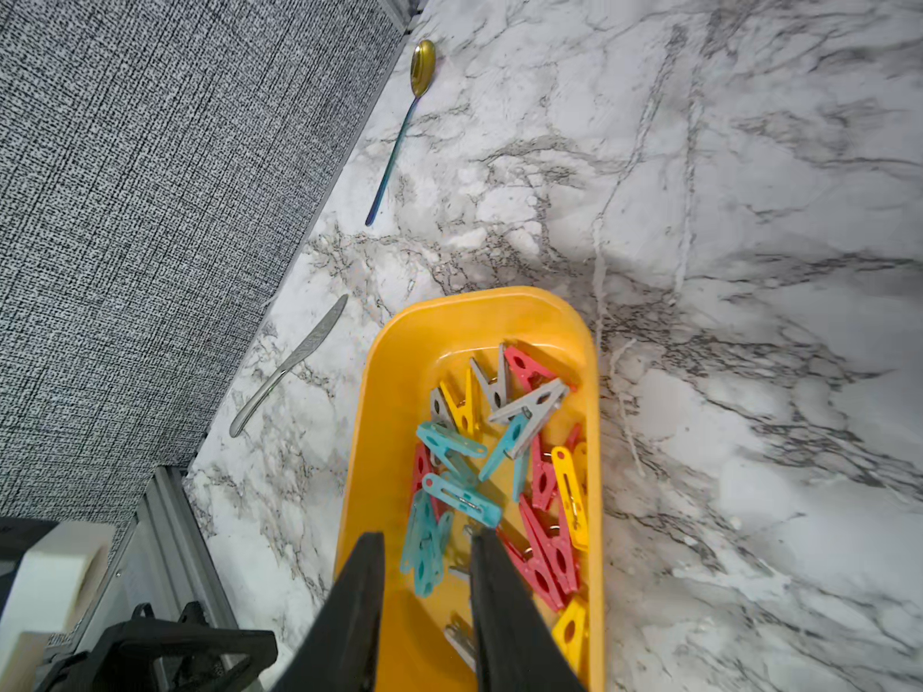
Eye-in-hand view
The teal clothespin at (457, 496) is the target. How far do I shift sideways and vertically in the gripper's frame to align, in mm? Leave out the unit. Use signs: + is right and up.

21, -128

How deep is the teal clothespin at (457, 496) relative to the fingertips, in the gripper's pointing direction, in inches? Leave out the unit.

5.3

